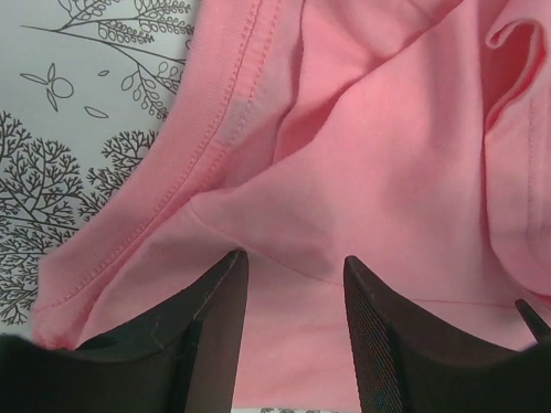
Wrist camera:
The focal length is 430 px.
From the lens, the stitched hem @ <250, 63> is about 5.2 inches away.
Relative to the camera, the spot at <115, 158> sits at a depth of 5.4 inches.
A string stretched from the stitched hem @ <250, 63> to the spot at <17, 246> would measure 3.7 inches.
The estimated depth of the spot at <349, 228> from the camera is 6.2 inches.
